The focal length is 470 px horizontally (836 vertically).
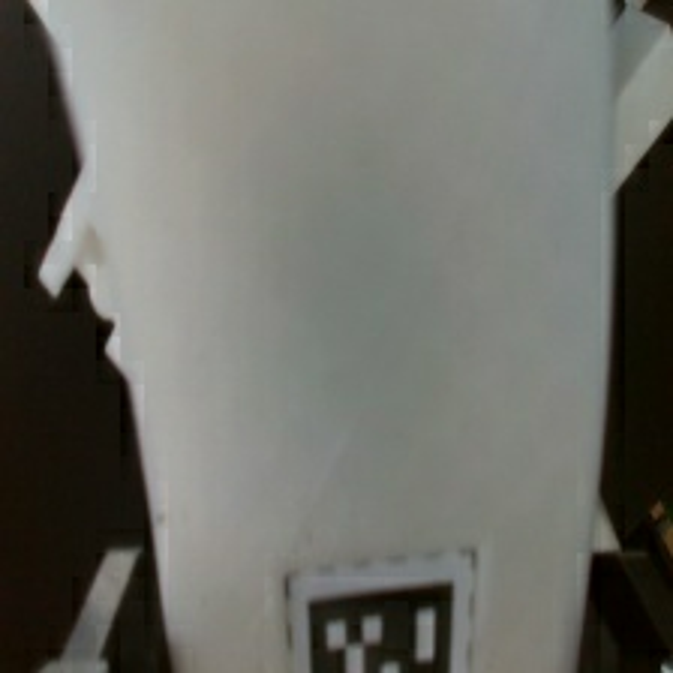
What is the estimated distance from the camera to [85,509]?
0.275 meters

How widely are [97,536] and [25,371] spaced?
0.223 ft

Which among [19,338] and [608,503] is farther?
[608,503]

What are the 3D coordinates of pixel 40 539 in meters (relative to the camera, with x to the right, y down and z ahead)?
(-0.177, 0.069, 0.280)

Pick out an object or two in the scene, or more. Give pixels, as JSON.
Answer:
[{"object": "white cabinet panel", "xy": [347, 301]}]

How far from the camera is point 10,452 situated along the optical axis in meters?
0.262

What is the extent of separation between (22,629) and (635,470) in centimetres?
37.8

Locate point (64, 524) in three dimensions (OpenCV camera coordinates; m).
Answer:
(-0.161, 0.063, 0.277)

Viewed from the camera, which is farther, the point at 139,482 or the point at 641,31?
the point at 139,482

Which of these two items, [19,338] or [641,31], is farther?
[19,338]

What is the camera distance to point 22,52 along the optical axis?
0.668 ft

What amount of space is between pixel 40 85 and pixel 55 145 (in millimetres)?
15

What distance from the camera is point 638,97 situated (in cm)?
18.6

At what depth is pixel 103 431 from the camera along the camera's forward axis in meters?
0.260

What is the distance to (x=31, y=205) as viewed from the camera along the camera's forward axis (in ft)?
0.732

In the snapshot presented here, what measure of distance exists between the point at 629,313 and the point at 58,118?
0.283 metres

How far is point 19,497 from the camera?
0.887ft

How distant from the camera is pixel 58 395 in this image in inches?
9.96
